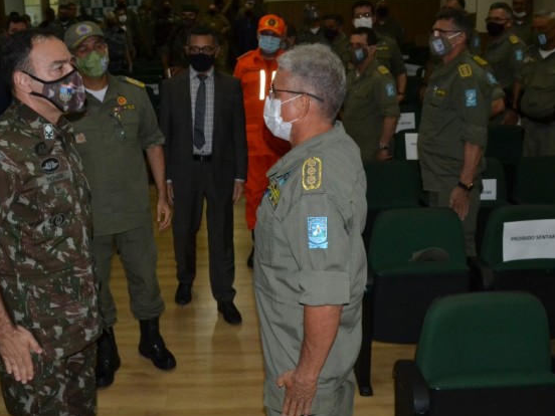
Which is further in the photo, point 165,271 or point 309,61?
point 165,271

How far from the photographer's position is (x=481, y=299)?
7.80 feet

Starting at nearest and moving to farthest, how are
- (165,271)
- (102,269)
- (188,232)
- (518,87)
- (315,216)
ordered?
(315,216)
(102,269)
(188,232)
(165,271)
(518,87)

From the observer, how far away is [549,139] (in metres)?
5.90

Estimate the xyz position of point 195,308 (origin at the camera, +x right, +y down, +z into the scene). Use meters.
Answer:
(-0.53, 0.65, 4.28)

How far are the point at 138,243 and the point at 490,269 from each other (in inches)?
66.7

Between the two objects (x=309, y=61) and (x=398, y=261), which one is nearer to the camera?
(x=309, y=61)

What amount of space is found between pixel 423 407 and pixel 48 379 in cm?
119

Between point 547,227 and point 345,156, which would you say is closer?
point 345,156

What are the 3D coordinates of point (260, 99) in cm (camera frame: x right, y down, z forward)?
(-11, -73, 446)

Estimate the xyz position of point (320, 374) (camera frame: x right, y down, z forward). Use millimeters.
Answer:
(113, 449, 1830)

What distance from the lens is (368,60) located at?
517 cm

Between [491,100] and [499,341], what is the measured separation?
5.65 feet

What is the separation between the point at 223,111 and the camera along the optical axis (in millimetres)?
3742

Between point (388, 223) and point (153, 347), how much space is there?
1.39 m

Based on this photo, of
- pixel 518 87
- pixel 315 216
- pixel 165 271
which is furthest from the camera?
pixel 518 87

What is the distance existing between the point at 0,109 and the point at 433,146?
289cm

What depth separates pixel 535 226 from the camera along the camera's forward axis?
3338mm

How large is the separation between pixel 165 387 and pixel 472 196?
197 cm

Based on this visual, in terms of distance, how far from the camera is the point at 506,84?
7344 mm

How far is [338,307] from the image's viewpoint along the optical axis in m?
1.72

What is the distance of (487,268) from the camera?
10.7 feet

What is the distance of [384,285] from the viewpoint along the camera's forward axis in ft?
10.5
